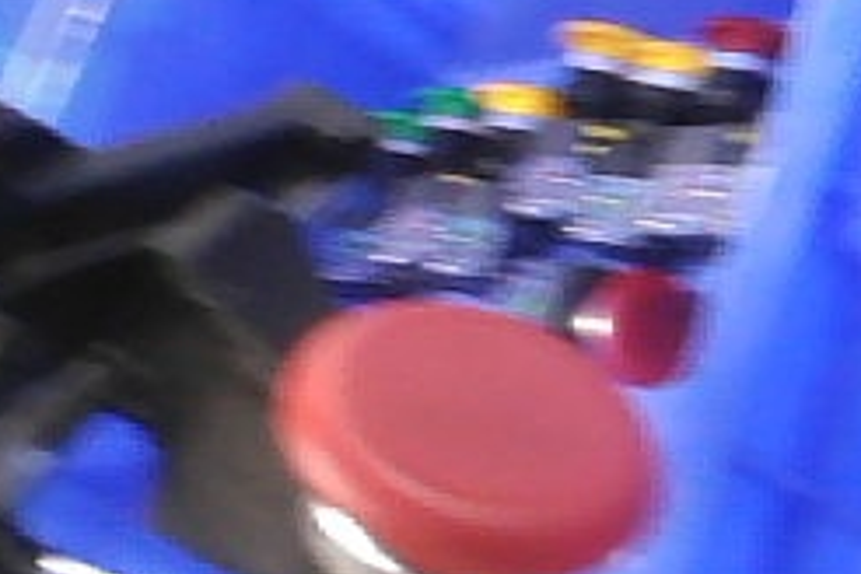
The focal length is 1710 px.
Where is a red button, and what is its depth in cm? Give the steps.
Location: (449, 425)
Opposite edges: (320, 328), (614, 549)
Span in pixels = sqrt((614 - 320)**2 + (549 - 328)**2) = 368 px
Real span ~ 3.5 cm
Distance = focal length * real span / span in pixels = 1710 * 3.5 / 368 = 16.3 cm
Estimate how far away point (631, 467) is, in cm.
16.3
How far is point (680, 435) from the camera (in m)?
0.28
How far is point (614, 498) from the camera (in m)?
0.16
